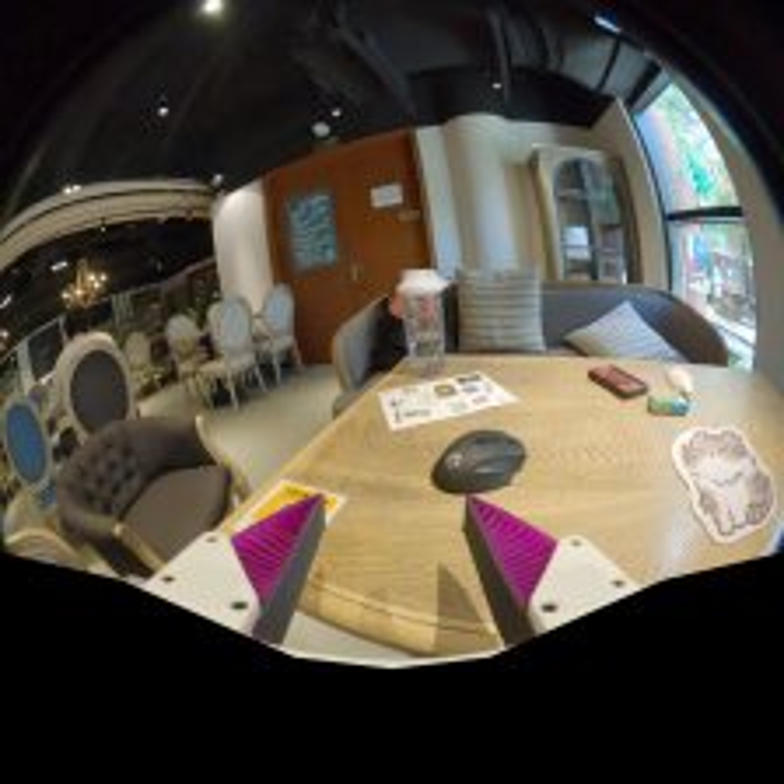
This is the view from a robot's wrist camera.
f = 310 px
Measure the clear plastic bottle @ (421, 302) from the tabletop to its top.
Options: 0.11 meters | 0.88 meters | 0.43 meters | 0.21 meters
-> 0.21 meters
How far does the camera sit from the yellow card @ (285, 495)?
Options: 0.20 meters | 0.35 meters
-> 0.35 meters
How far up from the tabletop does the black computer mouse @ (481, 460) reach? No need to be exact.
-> 0.03 meters
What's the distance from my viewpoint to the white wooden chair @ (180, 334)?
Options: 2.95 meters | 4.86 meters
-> 2.95 meters
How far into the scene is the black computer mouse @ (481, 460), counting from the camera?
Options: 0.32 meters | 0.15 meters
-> 0.32 meters
